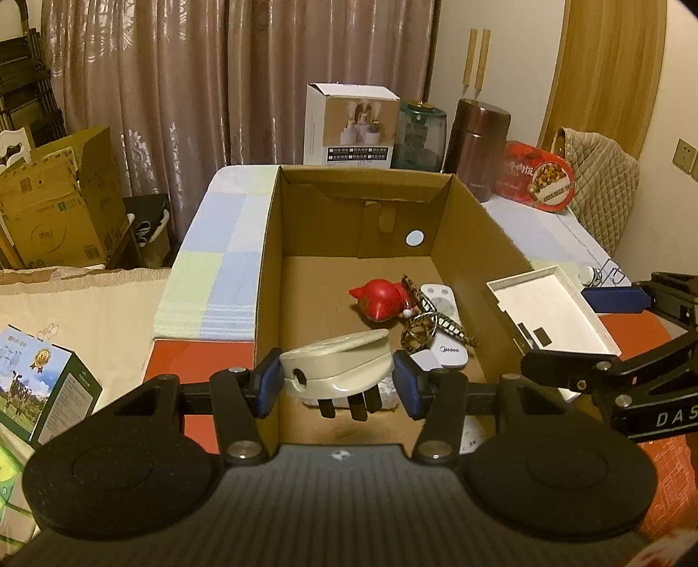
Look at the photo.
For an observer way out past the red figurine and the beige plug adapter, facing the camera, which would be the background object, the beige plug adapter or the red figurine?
the beige plug adapter
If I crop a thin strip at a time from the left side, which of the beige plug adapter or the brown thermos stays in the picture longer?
the brown thermos
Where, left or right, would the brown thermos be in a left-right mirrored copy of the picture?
left
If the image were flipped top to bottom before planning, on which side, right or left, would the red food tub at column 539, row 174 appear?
right
